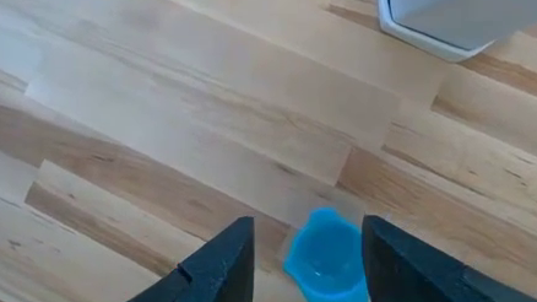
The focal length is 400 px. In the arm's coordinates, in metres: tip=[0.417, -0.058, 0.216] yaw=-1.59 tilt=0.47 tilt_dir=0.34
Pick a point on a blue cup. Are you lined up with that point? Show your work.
Blue cup: pixel (323, 265)
Going straight down, the gripper lands at: (334, 210)
Offset right in the image ~ -0.010 m
Offset up in the image ~ -0.044 m
Image right, in the arm's axes = (cos(yaw), sin(yaw)) = (cos(-1.59), sin(-1.59)) = (-0.019, -1.000)
Image up, in the arm's axes = (-sin(yaw), cos(yaw)) = (1.000, -0.019)
Move = offset right * image right + offset up * image up = -0.010 * (-0.019, -1.000) + (-0.044) * (1.000, -0.019) = (-0.044, 0.011) m
New position = tip + move = (0.417, -0.058) + (-0.044, 0.011) = (0.373, -0.047) m
Length of the move = sqrt((-0.044)**2 + 0.011**2) = 0.045 m
Lined up (within 0.02 m)? 0.045 >= 0.02, so no
